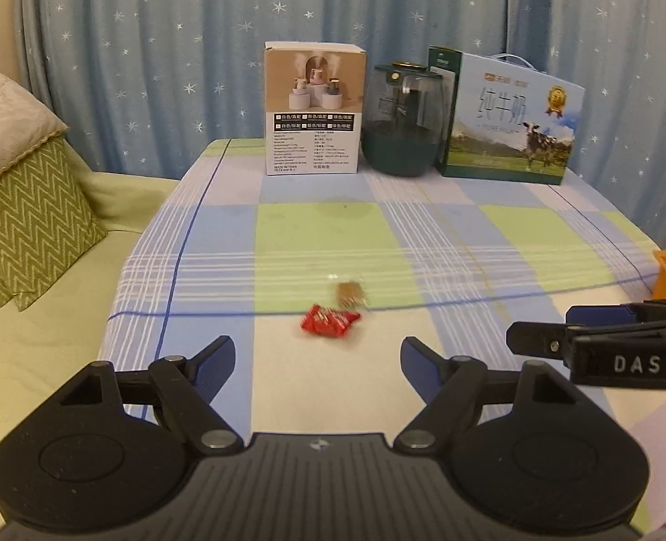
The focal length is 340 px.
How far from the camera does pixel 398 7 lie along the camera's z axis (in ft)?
1.924

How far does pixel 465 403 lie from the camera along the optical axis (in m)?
0.074

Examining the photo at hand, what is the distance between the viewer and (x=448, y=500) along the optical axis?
0.146 feet

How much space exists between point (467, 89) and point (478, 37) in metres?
0.228

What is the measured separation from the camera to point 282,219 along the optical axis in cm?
37.9

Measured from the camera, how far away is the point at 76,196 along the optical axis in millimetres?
765

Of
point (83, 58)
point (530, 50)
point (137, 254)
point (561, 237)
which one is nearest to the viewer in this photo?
point (137, 254)

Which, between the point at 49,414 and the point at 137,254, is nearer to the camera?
the point at 49,414

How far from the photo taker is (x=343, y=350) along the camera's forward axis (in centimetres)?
25.1

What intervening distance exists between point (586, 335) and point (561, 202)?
0.478 m

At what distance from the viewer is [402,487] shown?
0.048 meters

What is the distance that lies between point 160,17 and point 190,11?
0.125 meters

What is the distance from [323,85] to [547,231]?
14.26 inches

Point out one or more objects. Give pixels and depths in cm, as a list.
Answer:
- brown snack [350, 293]: 28.7 cm
- checked tablecloth [487, 245]: 36.7 cm
- red snack [328, 320]: 25.6 cm

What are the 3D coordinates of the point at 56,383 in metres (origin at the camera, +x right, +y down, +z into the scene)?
(-0.564, 0.240, 0.499)

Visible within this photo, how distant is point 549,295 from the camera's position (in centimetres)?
30.7

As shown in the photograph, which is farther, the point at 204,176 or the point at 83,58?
the point at 83,58

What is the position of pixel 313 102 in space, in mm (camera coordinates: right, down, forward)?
(-24, -222, 412)
